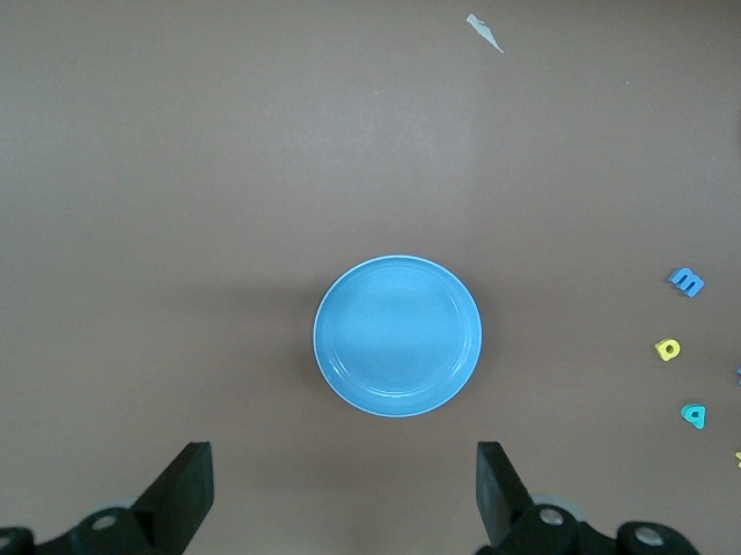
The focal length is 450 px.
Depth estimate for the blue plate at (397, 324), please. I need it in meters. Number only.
0.54
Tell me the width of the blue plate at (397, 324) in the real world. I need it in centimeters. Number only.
20
